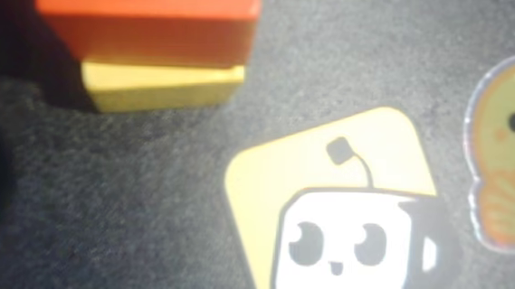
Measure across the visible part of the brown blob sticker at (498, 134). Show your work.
Physical span ≈ 3.8 cm
Endpoints: (498, 64), (498, 250)
Apparent span = 250 − 64 = 186 px
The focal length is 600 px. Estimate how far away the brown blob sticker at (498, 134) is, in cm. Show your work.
Distance from the camera = focal length × physical span ÷ apparent span = 600 × 3.8 ÷ 186 = 12.3 cm
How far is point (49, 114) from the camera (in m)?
0.107
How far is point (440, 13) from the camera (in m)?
0.122
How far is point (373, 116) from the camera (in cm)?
11.5
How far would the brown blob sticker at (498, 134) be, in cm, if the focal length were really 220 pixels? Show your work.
Distance from the camera = focal length × physical span ÷ apparent span = 220 × 3.8 ÷ 186 = 4.5 cm
